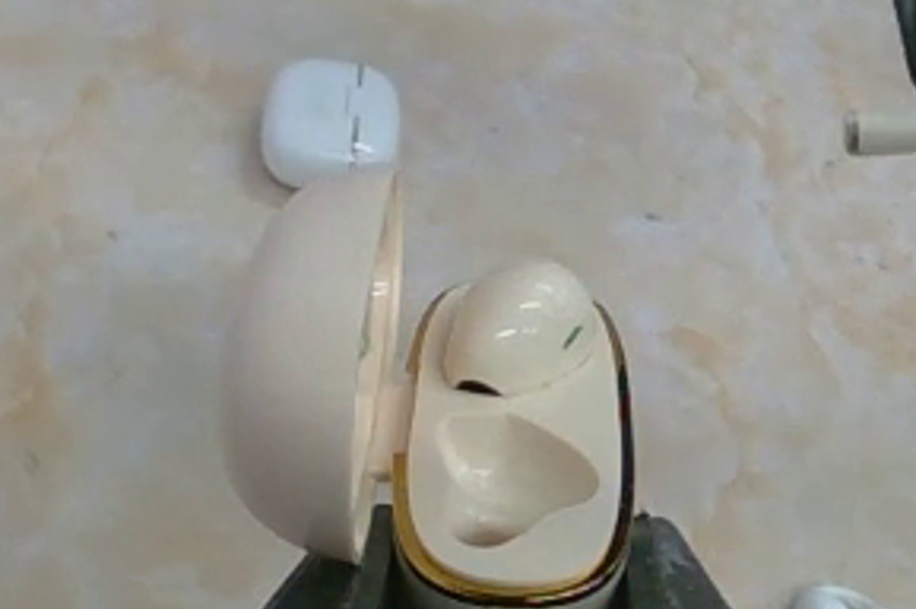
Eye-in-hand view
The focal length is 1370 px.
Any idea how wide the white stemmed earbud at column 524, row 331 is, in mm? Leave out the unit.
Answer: 17
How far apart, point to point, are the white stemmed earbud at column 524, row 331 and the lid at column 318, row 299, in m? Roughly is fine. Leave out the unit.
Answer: 0.02
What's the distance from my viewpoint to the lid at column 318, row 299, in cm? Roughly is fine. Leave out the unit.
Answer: 13
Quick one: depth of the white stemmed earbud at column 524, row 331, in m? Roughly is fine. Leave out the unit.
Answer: 0.14
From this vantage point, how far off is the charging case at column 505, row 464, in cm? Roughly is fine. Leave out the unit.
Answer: 13
